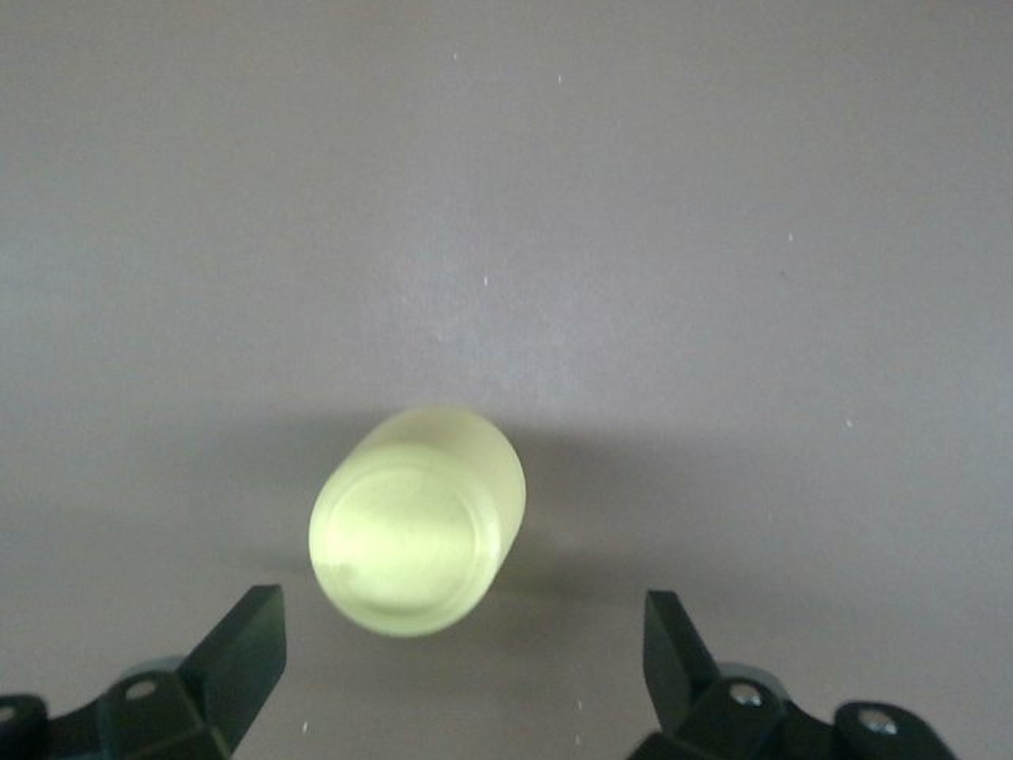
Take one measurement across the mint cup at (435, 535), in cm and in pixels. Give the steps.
Actual size ≈ 5.5 cm
Opposite edges: (351, 452), (487, 587)
Size in the image = √((487 − 351)² + (587 − 452)²) = 192 px
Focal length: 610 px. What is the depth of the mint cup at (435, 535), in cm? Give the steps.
Depth = focal length × actual size ÷ size in the image = 610 × 5.5 ÷ 192 = 17.5 cm
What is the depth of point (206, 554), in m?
0.259
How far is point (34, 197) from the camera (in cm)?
26.3
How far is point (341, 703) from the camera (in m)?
0.258
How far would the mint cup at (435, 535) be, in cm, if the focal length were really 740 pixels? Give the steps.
Depth = focal length × actual size ÷ size in the image = 740 × 5.5 ÷ 192 = 21.2 cm
